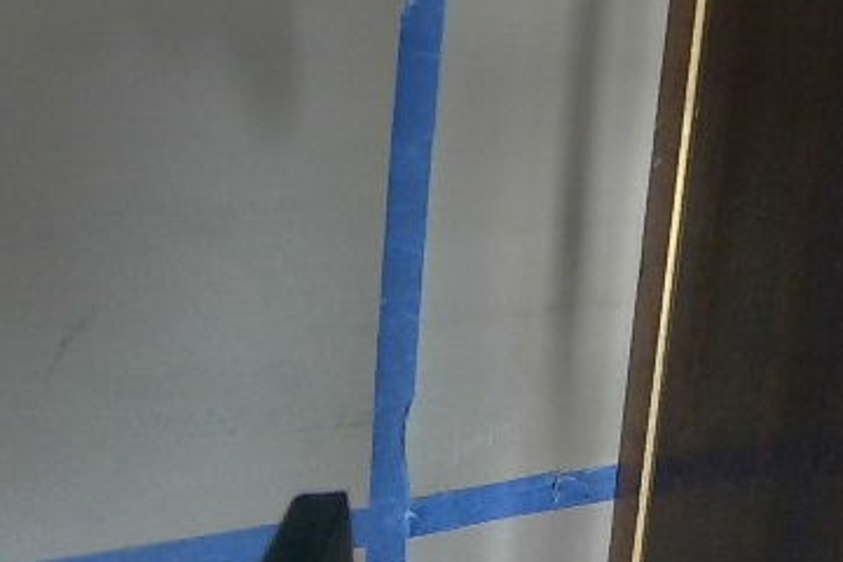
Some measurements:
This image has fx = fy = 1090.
Q: How far to the left or right of where the gripper is pointing is the drawer at pixel 818,153 (cm)?
A: Around 3.9 cm right.
Q: How much more forward travel do the fingers need to be level with the drawer at pixel 818,153 (cm)?
A: That'd be 6.8 cm.
Q: What's the end-effector-frame vertical offset between the gripper's line and the drawer at pixel 818,153 (cm)?
A: Approximately 4.5 cm up.
